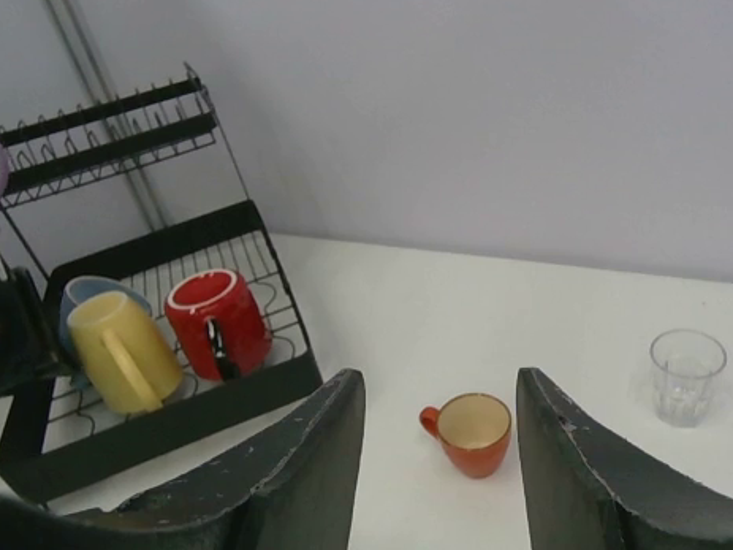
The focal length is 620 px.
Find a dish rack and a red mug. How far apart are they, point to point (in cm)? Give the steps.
Dish rack: at (54, 420), depth ≈ 64.6 cm
Red mug: at (212, 313), depth ≈ 59.3 cm
Difference across the image ≈ 22.1 cm
Depth difference = 64.6 - 59.3 = 5.3 cm
Straight-line distance = √(difference across the image² + depth difference²) = √(22.1² + 5.3²) = 22.7 cm
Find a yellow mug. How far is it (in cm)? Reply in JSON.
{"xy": [129, 360], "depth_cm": 57.4}
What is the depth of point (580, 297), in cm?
73.7
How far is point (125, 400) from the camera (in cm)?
60.1
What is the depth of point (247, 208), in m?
0.91
